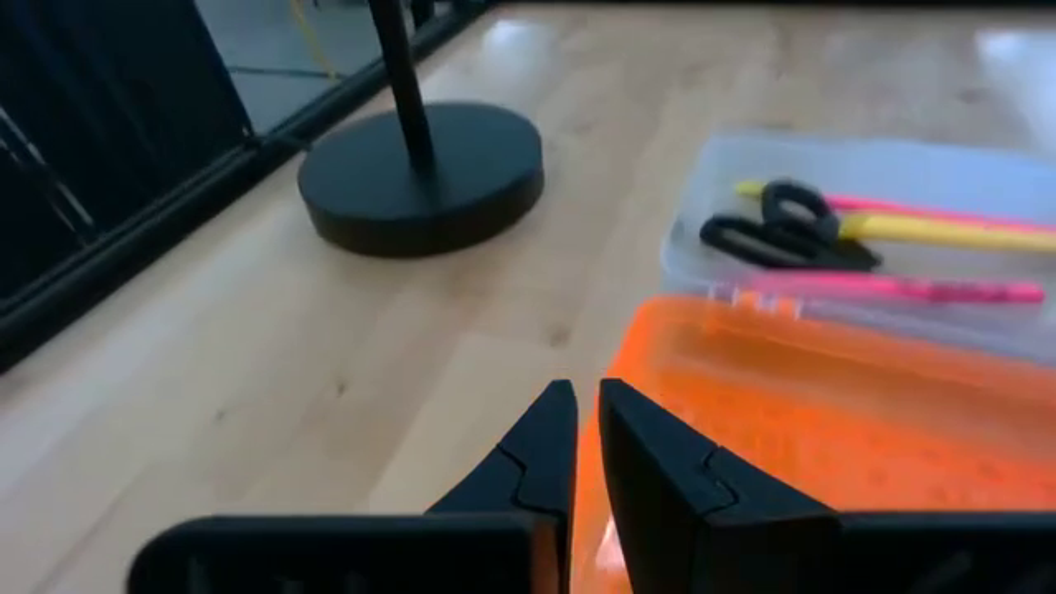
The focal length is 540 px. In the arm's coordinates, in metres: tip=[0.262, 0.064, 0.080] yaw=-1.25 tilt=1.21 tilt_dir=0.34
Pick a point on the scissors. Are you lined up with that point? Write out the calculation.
Scissors: at (786, 241)
Going straight down, the gripper lands at: (581, 575)
Error right in the image ≈ 0.108 m
Error up in the image ≈ 0.145 m
Image right, in the arm's axes = (cos(yaw), sin(yaw)) = (cos(-1.25), sin(-1.25)) = (0.315, -0.949)
Image up, in the arm's axes = (-sin(yaw), cos(yaw)) = (0.949, 0.315)
Move = error right * image right + error up * image up = 0.108 * (0.315, -0.949) + 0.145 * (0.949, 0.315) = (0.172, -0.057) m
Goal = tip + move = (0.262, 0.064) + (0.172, -0.057) = (0.434, 0.007) m
Distance to move = sqrt(0.172^2 + (-0.057)^2) = 0.181 m
Lined up (within 0.02 m)? 0.181 >= 0.02, so no
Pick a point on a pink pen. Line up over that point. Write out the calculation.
Pink pen: at (809, 282)
Going straight down, the gripper lands at: (581, 575)
Error right in the image ≈ 0.108 m
Error up in the image ≈ 0.115 m
Image right, in the arm's axes = (cos(yaw), sin(yaw)) = (cos(-1.25), sin(-1.25)) = (0.315, -0.949)
Image up, in the arm's axes = (-sin(yaw), cos(yaw)) = (0.949, 0.315)
Move = error right * image right + error up * image up = 0.108 * (0.315, -0.949) + 0.115 * (0.949, 0.315) = (0.143, -0.066) m
Goal = tip + move = (0.262, 0.064) + (0.143, -0.066) = (0.405, -0.002) m
Distance to move = sqrt(0.143^2 + (-0.066)^2) = 0.157 m
Lined up to begin with (within 0.02 m)? 0.157 >= 0.02, so no
